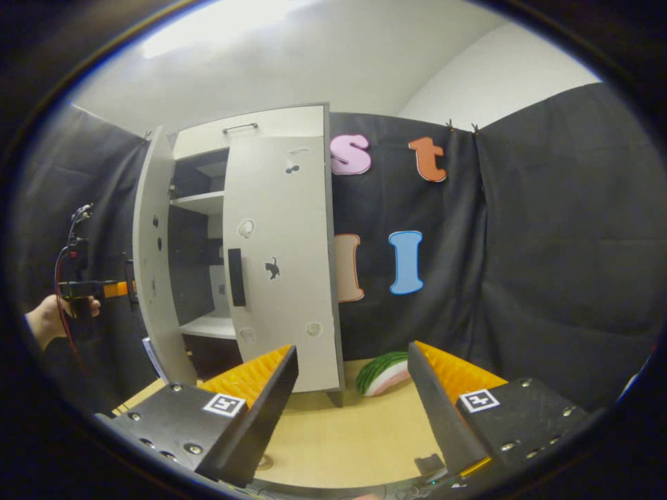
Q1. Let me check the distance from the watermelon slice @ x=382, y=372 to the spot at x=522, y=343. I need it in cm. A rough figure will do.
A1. 65 cm

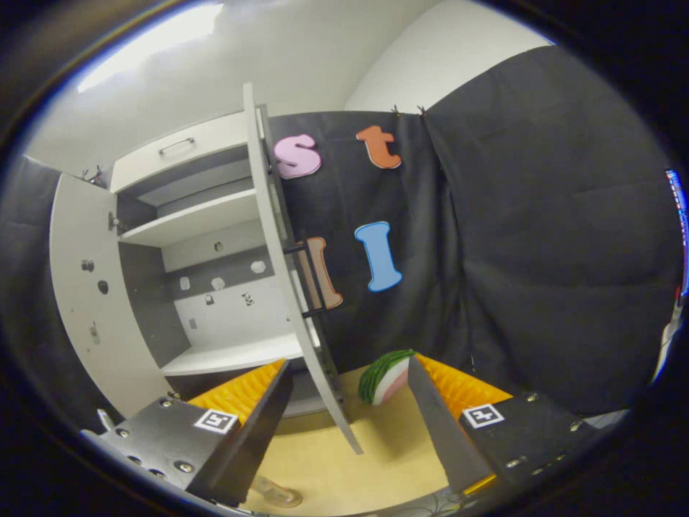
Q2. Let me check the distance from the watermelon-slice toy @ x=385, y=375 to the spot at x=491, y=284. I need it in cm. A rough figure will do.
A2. 65 cm

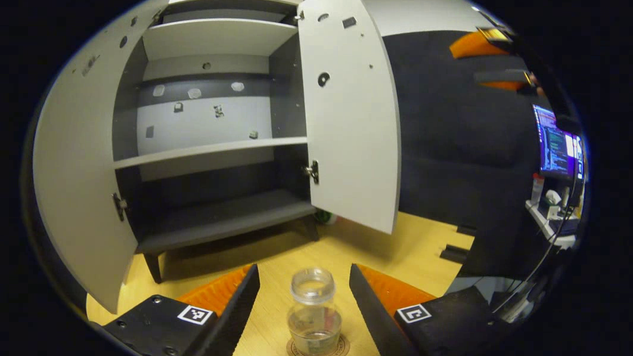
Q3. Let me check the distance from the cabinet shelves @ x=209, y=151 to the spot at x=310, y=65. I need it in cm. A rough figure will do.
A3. 34 cm

